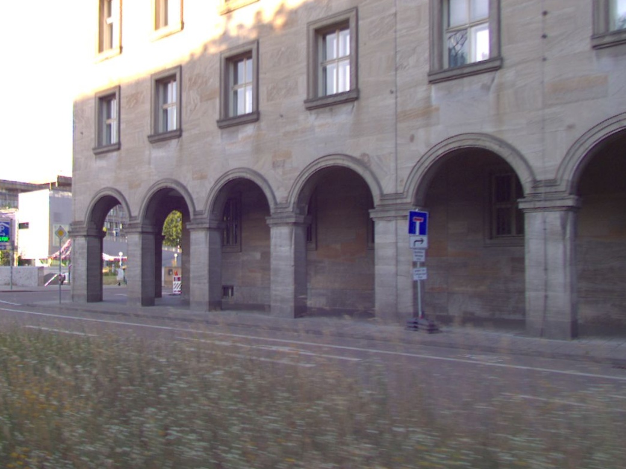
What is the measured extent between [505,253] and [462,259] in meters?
1.26

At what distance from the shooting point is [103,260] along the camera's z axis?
2574 cm

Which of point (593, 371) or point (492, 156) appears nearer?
point (593, 371)

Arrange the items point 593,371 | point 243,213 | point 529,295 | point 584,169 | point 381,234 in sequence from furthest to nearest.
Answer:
point 243,213, point 381,234, point 529,295, point 584,169, point 593,371

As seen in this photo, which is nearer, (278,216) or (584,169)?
(584,169)

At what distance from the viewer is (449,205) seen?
64.4ft

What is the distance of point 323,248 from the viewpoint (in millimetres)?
22036

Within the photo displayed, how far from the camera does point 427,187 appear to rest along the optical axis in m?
16.9

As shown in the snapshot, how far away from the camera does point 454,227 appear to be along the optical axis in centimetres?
1954

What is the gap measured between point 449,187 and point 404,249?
4342 mm

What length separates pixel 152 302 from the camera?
22.8 meters

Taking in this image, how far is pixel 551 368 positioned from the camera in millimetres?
11491

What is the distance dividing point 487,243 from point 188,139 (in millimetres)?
10456

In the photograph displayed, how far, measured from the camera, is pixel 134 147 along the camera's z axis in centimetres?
2296

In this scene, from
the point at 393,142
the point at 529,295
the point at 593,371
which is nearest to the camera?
the point at 593,371

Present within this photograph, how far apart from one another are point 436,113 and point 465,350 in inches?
236

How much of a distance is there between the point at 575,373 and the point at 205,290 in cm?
1239

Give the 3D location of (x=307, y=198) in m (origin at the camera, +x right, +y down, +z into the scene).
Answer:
(-0.21, -1.10, 18.99)

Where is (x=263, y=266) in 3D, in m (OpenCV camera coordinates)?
(-1.97, 1.20, 23.45)

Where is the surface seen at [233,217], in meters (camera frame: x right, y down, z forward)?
(-3.34, -0.69, 24.74)

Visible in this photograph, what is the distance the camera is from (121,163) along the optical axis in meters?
23.4

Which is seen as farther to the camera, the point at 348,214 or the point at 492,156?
the point at 348,214

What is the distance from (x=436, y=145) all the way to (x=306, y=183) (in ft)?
13.2
